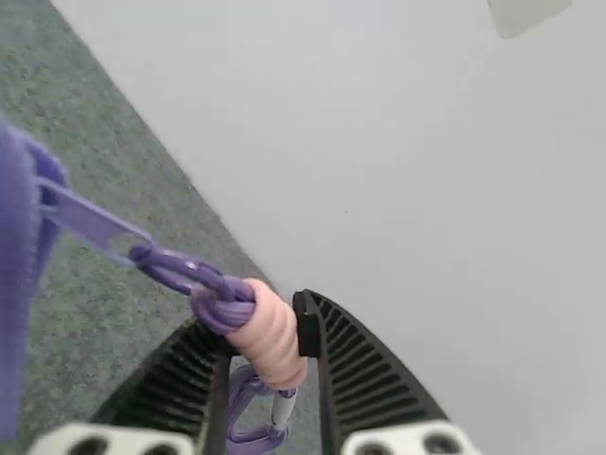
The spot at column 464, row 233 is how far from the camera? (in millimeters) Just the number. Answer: 432
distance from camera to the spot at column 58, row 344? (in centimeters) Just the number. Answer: 27.9
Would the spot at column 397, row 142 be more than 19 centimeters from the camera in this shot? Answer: yes
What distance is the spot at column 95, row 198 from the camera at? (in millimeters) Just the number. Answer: 373
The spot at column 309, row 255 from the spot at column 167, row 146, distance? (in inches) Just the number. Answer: 7.8
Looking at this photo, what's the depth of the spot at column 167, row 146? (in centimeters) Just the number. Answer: 47.1
